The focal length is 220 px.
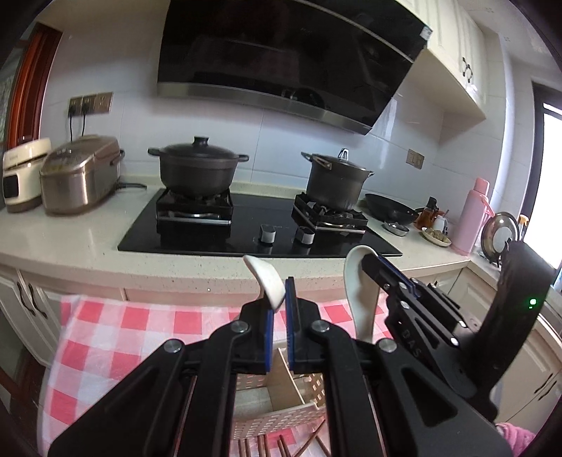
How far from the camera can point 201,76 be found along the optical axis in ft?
1.874

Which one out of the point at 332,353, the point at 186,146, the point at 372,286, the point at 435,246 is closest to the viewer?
the point at 332,353

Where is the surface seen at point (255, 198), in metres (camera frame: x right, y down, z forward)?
(-0.097, -0.130, 0.843)

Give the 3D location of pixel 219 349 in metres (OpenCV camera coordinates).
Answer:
(-0.021, 0.040, 0.064)

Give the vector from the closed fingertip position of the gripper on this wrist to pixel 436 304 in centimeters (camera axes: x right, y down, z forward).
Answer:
(13.4, 2.8, 1.3)

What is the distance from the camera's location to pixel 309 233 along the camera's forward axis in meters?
0.543

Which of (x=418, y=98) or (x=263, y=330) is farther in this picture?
(x=418, y=98)

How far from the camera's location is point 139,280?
33.3cm

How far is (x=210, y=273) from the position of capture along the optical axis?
38.5 cm

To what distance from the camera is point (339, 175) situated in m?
0.641

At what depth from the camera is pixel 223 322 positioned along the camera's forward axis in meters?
0.397

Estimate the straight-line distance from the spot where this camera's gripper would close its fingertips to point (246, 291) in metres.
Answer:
0.297

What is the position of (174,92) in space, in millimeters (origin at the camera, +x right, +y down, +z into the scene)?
(-385, -504, 600)

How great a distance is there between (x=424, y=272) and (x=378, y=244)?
19.6 cm

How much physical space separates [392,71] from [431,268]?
2.517 feet

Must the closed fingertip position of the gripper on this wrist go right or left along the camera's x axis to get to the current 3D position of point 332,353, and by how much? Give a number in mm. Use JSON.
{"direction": "right", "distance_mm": 17}

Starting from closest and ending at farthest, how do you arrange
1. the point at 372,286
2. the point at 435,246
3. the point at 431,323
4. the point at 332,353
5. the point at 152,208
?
the point at 332,353
the point at 431,323
the point at 372,286
the point at 152,208
the point at 435,246

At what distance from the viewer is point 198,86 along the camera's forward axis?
604 millimetres

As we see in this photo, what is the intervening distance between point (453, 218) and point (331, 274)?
1188 mm

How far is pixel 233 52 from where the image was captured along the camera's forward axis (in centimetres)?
52.1

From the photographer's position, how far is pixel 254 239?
1.768 ft

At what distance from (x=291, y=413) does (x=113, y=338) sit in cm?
34.2

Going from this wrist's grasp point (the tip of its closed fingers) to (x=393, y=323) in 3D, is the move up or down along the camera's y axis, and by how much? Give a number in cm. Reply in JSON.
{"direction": "down", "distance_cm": 2.5}

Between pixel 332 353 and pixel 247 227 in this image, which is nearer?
pixel 332 353

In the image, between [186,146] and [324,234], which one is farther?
[324,234]

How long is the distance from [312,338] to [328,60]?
83.7 centimetres

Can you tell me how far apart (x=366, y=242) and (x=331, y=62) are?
652 mm
